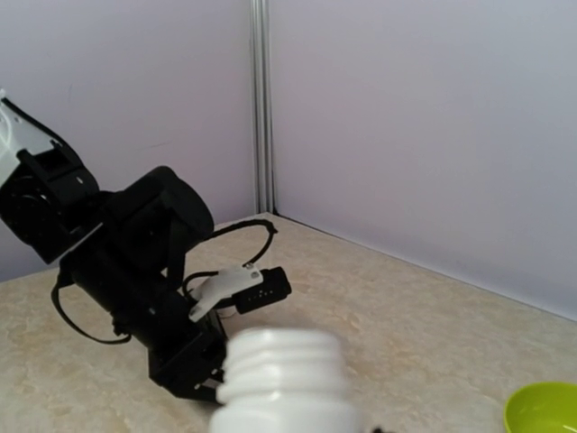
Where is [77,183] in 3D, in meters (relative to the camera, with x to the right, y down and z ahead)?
(-0.171, -0.028, 0.362)

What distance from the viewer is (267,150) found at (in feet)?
3.431

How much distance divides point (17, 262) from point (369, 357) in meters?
0.628

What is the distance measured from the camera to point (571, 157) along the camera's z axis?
0.547 metres

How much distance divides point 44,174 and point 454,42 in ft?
1.923

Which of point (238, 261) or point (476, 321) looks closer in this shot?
point (476, 321)

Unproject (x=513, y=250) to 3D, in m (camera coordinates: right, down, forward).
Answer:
(0.341, 0.050, 0.640)

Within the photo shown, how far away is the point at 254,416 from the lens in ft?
0.264

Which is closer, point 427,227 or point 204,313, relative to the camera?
point 204,313

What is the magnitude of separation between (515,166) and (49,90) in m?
0.758

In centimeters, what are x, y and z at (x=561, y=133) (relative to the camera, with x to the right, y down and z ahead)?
(36.8, -11.0, 55.0)

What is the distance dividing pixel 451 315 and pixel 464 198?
19.8 centimetres

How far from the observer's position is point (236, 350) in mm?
93

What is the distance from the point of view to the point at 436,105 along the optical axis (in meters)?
0.693

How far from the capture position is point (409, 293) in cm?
65.2

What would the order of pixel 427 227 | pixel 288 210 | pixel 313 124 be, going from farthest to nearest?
pixel 288 210, pixel 313 124, pixel 427 227

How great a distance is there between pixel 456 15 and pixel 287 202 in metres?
0.556

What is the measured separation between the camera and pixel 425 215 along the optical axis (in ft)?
2.471

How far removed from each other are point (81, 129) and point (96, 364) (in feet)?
1.518

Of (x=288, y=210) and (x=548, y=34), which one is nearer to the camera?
(x=548, y=34)

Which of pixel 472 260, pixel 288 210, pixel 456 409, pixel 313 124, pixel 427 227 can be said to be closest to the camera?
pixel 456 409

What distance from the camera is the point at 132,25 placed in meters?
0.795

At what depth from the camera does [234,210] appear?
105.7 cm
